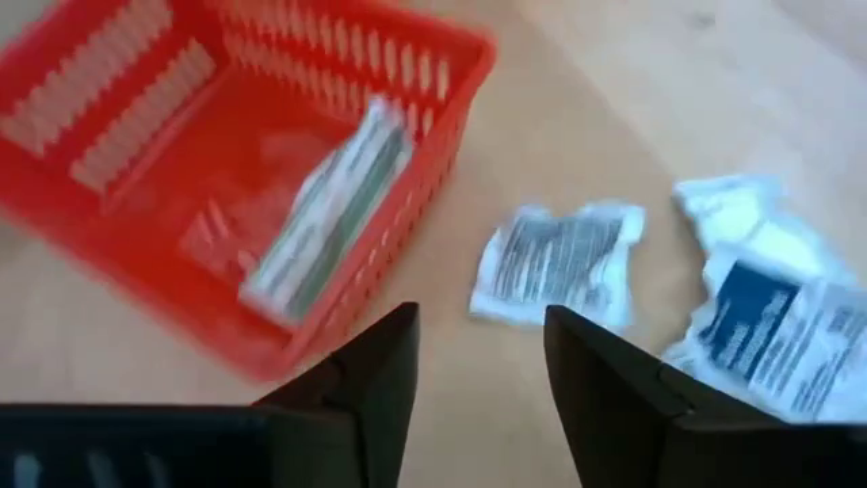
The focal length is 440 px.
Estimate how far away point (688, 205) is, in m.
0.161
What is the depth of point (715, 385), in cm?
13.4
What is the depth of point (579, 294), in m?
0.150
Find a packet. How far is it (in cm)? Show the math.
Pixel: (325, 210)
Endpoints: (264, 311), (399, 108)
Apparent size = √((399 - 264)² + (311 - 108)²) = 244 px
True size ≈ 8.7 cm
Depth = focal length · true size / apparent size = 440 · 8.7 / 244 = 15.7 cm
